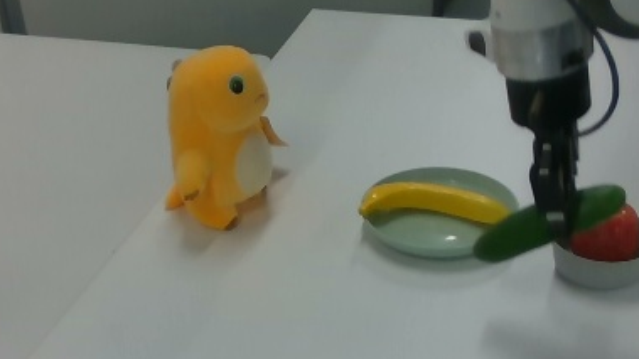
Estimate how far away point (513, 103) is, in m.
0.972
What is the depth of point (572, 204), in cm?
106.7
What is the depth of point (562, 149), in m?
0.982
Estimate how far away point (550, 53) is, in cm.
91.1
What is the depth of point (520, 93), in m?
0.954
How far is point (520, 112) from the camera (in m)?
0.967
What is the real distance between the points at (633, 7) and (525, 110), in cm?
18.5
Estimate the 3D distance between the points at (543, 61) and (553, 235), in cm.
19.3
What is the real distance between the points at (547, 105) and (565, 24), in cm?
7.9
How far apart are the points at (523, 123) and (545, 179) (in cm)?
5.8
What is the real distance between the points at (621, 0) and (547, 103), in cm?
16.8
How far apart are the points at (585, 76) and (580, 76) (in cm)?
1.2
